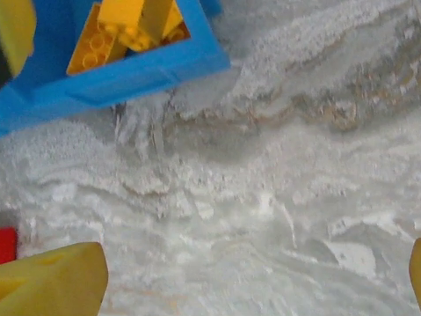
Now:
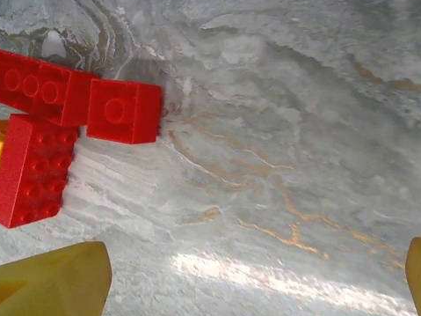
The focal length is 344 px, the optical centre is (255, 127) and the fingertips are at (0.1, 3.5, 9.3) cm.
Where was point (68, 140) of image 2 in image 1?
out of view
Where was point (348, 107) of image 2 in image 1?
[126, 214]
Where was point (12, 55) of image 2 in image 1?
out of view
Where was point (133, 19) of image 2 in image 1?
out of view
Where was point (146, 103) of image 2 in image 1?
[1, 241]
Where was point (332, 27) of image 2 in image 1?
[112, 169]
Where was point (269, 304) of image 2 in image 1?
out of view
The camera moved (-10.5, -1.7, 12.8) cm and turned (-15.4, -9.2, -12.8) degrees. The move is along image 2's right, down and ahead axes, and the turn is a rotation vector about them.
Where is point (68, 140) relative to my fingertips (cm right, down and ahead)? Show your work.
Same point in image 1: out of view, so can't triangulate
Estimated depth ≈ 20.8 cm
Right of the camera = (x - centre x) · depth / focal length = (68 - 255) · 20.8 / 344 = -11.3 cm
Down from the camera = (y - centre y) · depth / focal length = (140 - 127) · 20.8 / 344 = 0.8 cm
Offset = (right, down, depth) - fingertips = (-11.3, 0.8, 20.8) - (0.1, 3.5, 9.3) = (-11.4, -2.7, 11.5) cm
Is that point where the fingertips would close? no
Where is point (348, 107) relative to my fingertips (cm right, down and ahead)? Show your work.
Same point in image 1: (126, 214)
Lens distortion: small
Corrected for the turn = (126, 214) rotated by (15.4, 9.2, 12.8) degrees = (183, 96)
Disparity in x = 183 - 348 = -165 px
Pixels from centre = 183 - 255 = -72 px
Depth = (focal length · move right - pixels from centre · move ahead) / disparity = (344 · (-10.5) - (-72) · 12.8) / (-165) = (-3612 - (-921.6)) / (-165) = -2690.4 / (-165) = 16.3 cm
Right of the camera = (x - centre x) · depth / focal length = (348 - 255) · 16.3 / 344 = 4.4 cm
Down from the camera = (y - centre y) · depth / focal length = (107 - 127) · 16.3 / 344 = -0.9 cm
Offset = (right, down, depth) - fingertips = (4.4, -0.9, 16.3) - (0.1, 3.5, 9.3) = (4.3, -4.4, 7.0) cm
Is that point where the fingertips would close? no
